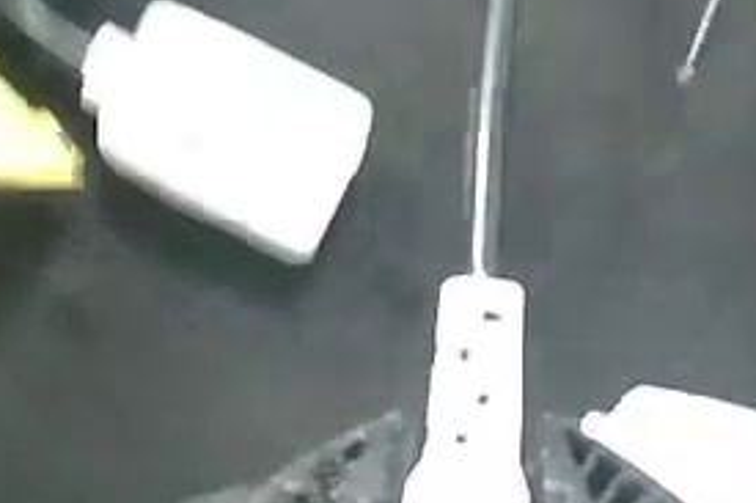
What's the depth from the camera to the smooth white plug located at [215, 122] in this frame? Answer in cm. 25.2 centimetres
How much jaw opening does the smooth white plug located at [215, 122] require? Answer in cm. 3.8 centimetres
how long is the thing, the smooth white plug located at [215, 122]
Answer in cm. 5.9 centimetres
